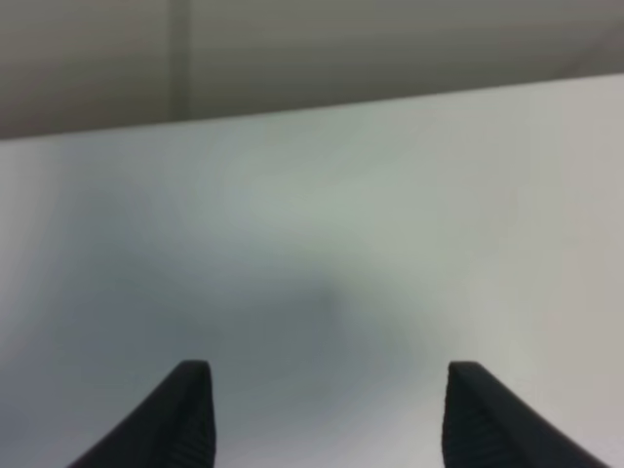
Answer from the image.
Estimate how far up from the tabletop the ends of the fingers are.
9 cm.
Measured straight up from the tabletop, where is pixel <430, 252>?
0 cm.
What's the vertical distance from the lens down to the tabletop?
21 cm.
